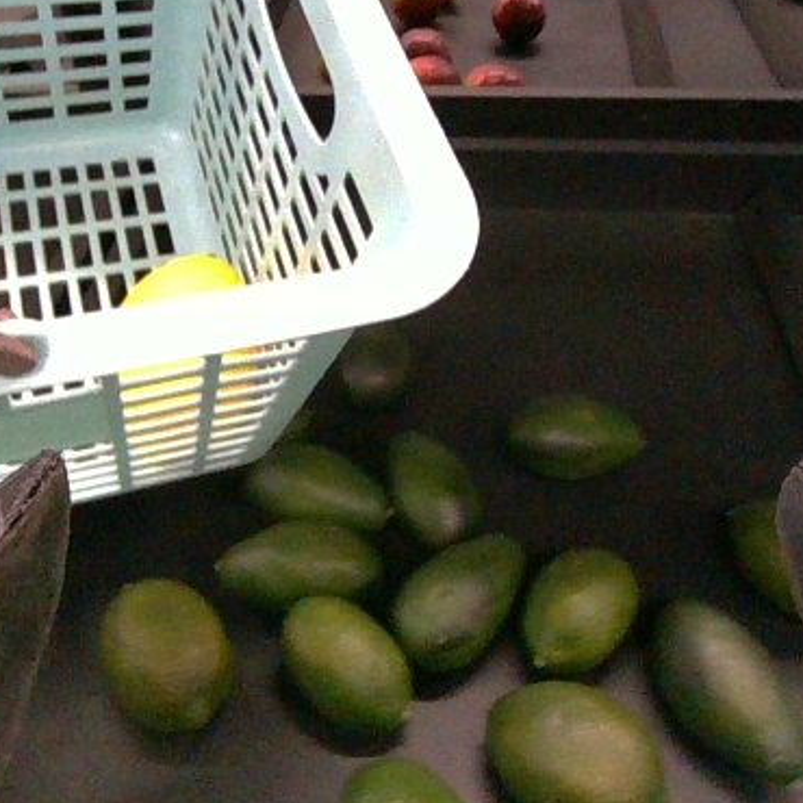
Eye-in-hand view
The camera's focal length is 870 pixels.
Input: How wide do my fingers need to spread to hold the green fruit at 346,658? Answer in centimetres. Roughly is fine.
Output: It's about 5 centimetres across.
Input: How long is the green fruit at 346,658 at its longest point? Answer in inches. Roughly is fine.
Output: That's around 3 inches.
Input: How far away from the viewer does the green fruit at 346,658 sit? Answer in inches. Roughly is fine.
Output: 16 inches.
